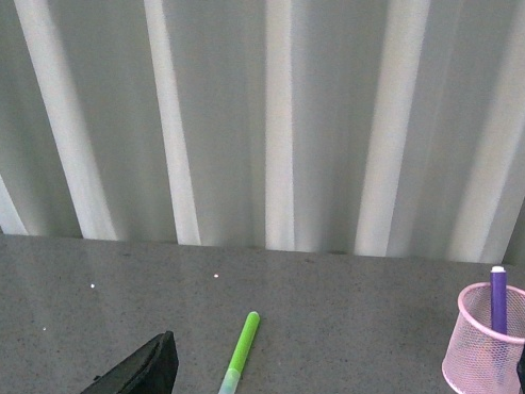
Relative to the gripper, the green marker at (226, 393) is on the left.
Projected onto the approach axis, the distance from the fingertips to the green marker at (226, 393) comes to 22.4cm.
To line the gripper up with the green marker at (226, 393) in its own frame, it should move 8.7cm to the left and 25.7cm down.
